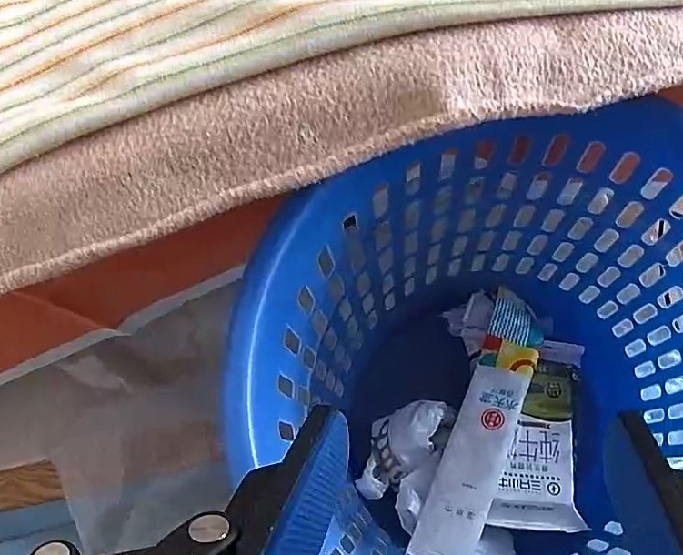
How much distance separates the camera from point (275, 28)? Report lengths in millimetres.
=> 139
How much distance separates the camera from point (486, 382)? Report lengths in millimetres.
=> 357
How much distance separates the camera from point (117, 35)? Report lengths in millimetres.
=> 146
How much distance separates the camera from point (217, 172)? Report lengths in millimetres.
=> 144
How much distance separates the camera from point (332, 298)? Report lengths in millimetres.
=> 261
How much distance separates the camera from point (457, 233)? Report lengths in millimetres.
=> 317
